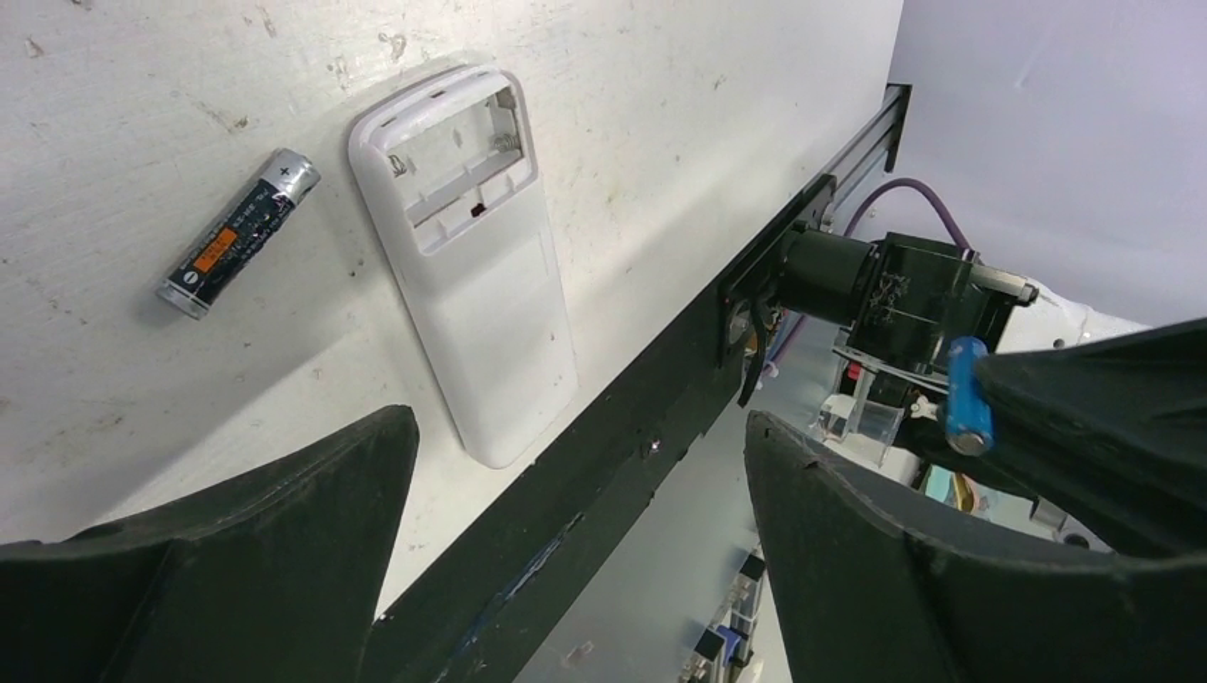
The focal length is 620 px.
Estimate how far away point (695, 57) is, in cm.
27.4
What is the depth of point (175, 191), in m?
0.126
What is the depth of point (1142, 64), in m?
0.505
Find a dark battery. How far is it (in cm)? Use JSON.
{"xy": [232, 241], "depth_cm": 13.0}
